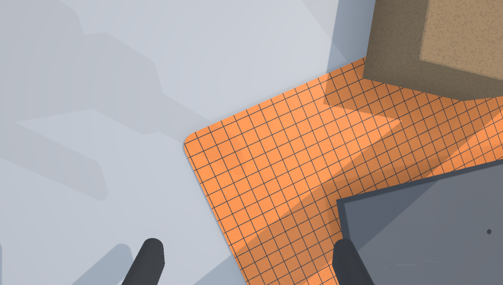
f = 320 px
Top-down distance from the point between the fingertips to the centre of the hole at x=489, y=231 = 19 centimeters
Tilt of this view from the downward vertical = 11 degrees
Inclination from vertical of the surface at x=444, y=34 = 90 degrees
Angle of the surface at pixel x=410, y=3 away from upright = 0 degrees
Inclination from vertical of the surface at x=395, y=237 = 90 degrees
